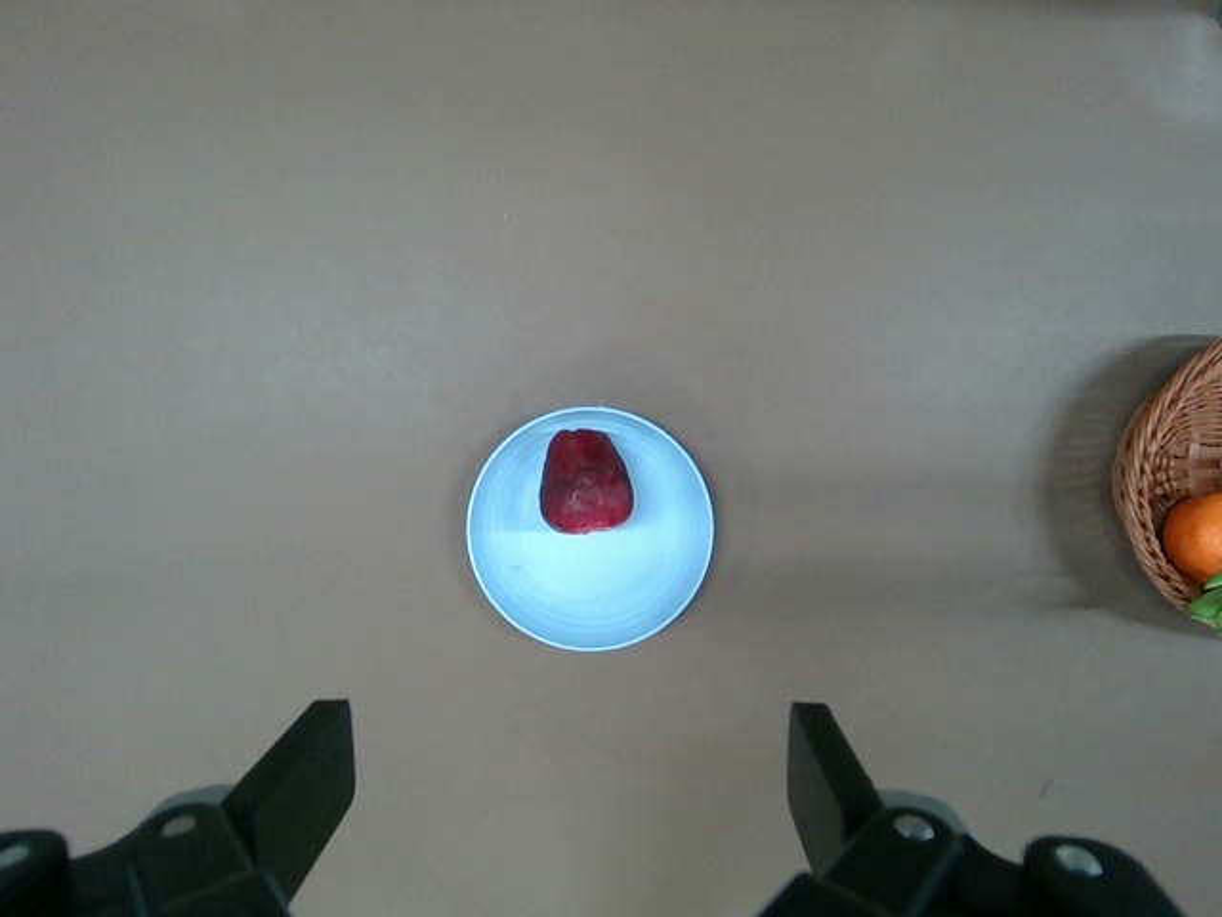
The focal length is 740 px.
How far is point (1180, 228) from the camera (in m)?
0.611
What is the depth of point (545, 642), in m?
0.627
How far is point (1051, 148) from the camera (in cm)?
60.3
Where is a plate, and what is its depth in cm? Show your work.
Location: (600, 591)
Endpoints: (466, 529), (713, 529)
Span in the image = 713 - 466 = 247 px
True span ≈ 19.9 cm
Distance = focal length × true span / span in the image = 740 × 19.9 / 247 = 59.6 cm
